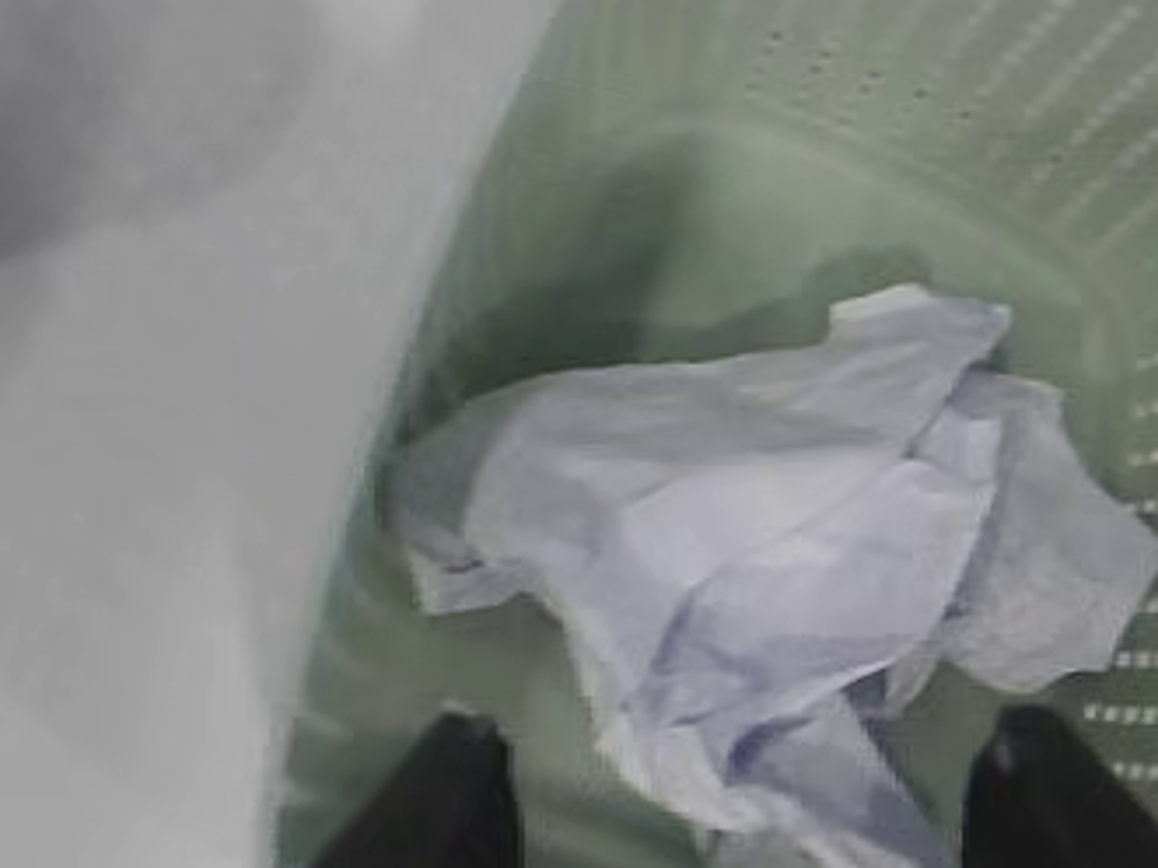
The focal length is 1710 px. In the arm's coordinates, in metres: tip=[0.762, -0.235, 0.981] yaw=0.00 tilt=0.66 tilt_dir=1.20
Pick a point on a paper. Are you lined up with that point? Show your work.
Paper: pixel (781, 554)
Spot straight below the gripper: (424, 741)
Error right in the picture ≈ 0.048 m
Error up in the picture ≈ 0.028 m
Picture right, in the arm's axes = (cos(yaw), sin(yaw)) = (cos(0.00), sin(0.00)) = (1.000, 0.000)
Picture up, in the arm's axes = (-sin(yaw), cos(yaw)) = (0.000, 1.000)
Move = error right × picture right + error up × picture up = 0.048 × (1.000, 0.000) + 0.028 × (0.000, 1.000) = (0.048, 0.028) m
Target = tip + move = (0.762, -0.235) + (0.048, 0.028) = (0.810, -0.207) m
Length of the move = √(0.048² + 0.028²) = 0.056 m
Lined up (within 0.02 m)? 0.056 ≥ 0.02, so no
